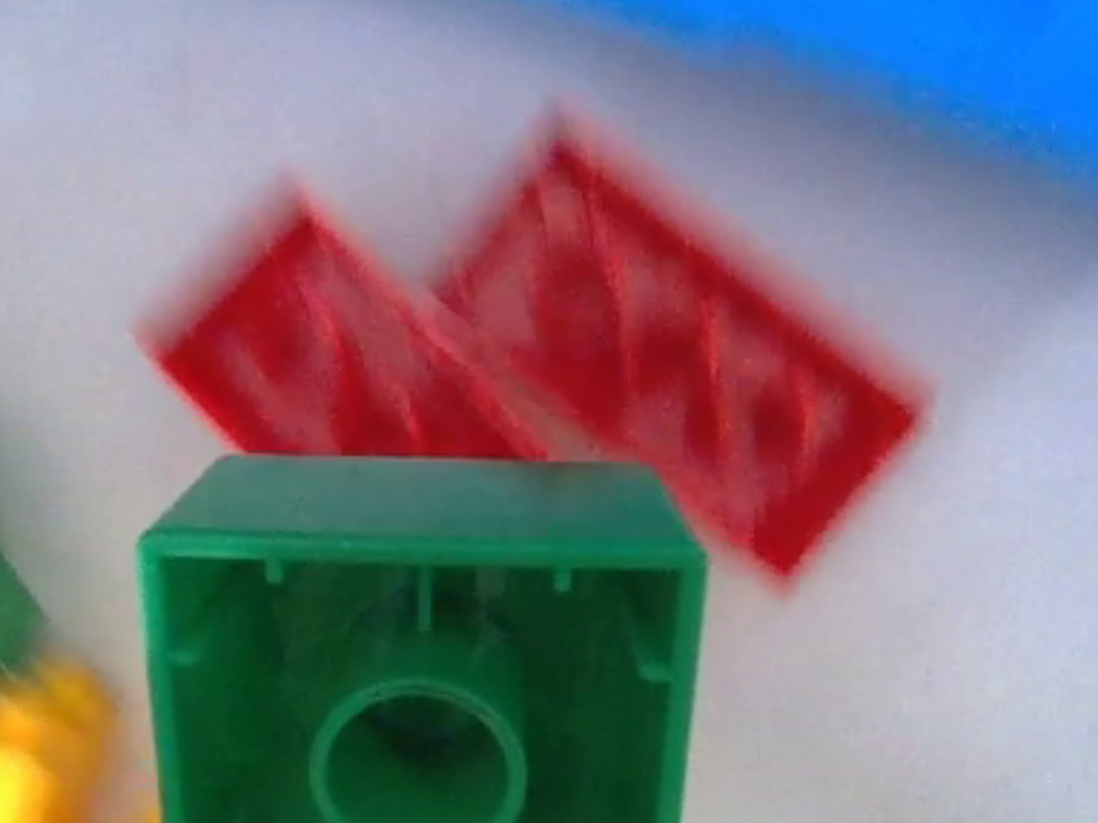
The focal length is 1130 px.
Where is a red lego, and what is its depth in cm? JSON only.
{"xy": [597, 299], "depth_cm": 15.2}
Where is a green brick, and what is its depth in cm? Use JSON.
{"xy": [425, 666], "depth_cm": 7.5}
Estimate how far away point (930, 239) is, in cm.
16.6
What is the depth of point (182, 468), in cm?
18.1
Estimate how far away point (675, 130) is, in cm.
16.8
